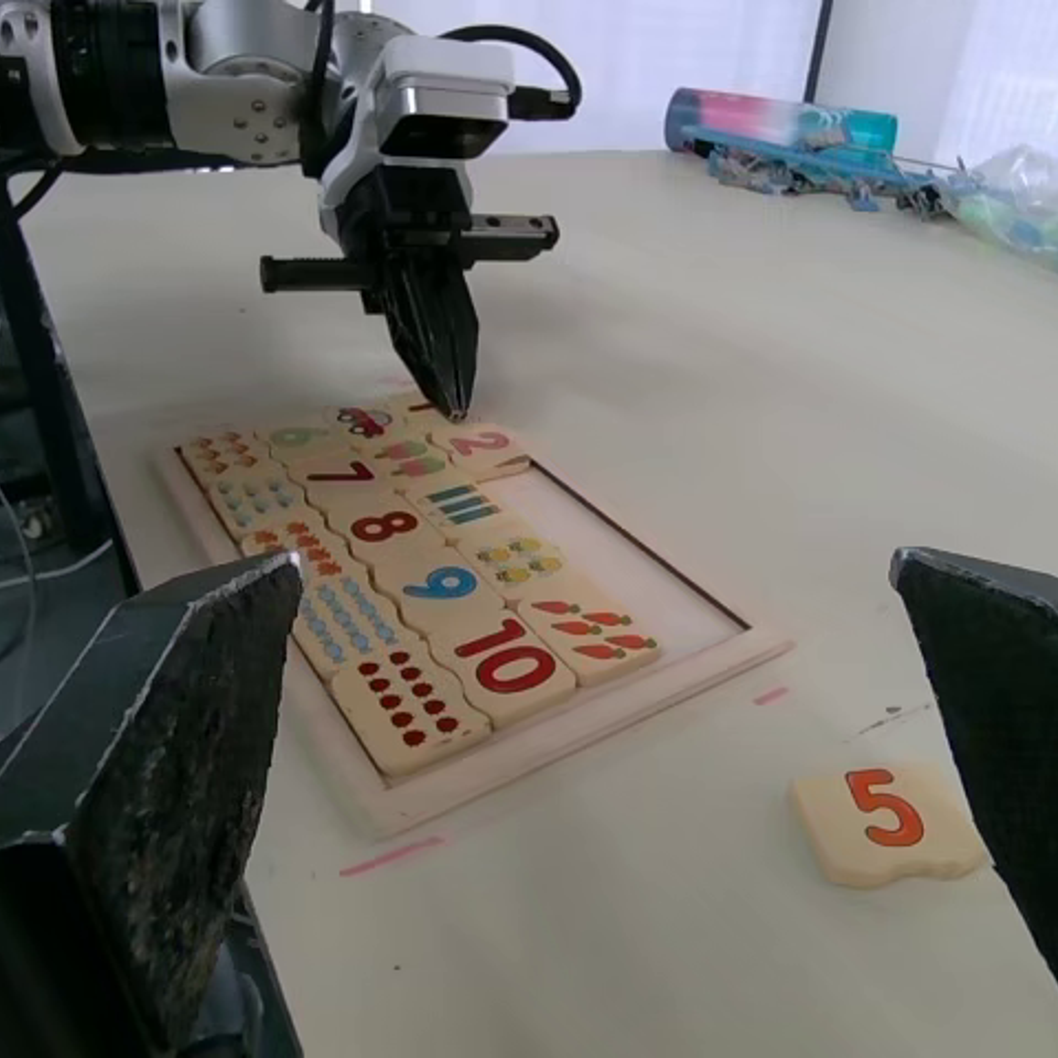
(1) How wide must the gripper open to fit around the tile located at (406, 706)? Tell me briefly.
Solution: Approximately 2.8 cm.
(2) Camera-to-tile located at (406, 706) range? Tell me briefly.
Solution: Roughly 20.8 cm from the viewpoint.
